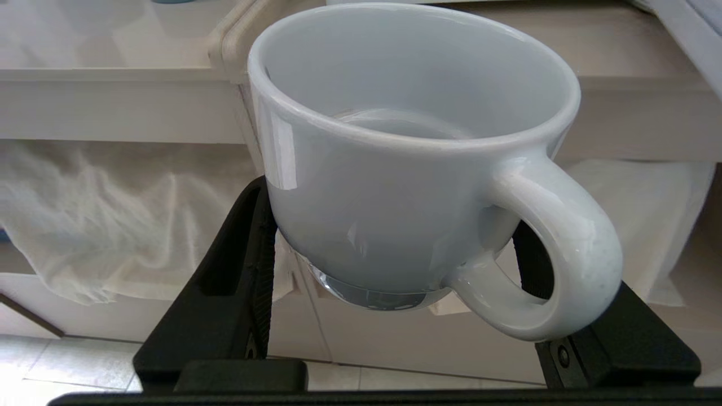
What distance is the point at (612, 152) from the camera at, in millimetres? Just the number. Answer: 396
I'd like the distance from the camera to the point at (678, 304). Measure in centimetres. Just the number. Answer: 69.5
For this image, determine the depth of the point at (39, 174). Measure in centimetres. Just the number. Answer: 77.9
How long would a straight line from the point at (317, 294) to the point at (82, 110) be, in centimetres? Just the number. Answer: 47.3
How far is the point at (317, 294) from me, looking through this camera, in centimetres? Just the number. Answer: 72.2
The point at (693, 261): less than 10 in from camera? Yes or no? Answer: no
